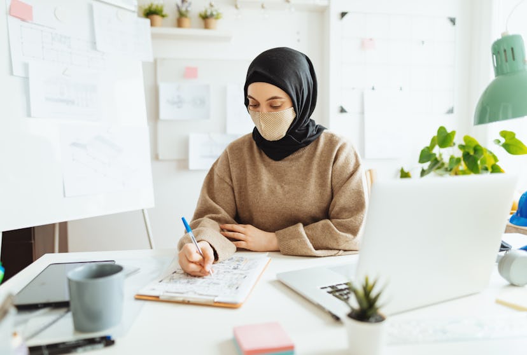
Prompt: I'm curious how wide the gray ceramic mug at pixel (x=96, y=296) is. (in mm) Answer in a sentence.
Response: The width of the gray ceramic mug at pixel (x=96, y=296) is 83 mm.

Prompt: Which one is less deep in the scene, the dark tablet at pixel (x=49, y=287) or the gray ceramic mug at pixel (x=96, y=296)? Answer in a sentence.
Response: Measured from the camera, the closer of the dark tablet at pixel (x=49, y=287) and the gray ceramic mug at pixel (x=96, y=296) is the gray ceramic mug.

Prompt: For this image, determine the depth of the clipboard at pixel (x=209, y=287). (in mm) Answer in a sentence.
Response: The clipboard at pixel (x=209, y=287) sits 1011 mm from the camera.

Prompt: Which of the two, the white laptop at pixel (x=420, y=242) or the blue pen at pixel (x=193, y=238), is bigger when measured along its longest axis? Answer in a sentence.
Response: Looking at the white laptop at pixel (x=420, y=242) and the blue pen at pixel (x=193, y=238), the one that is larger in reality is the white laptop.

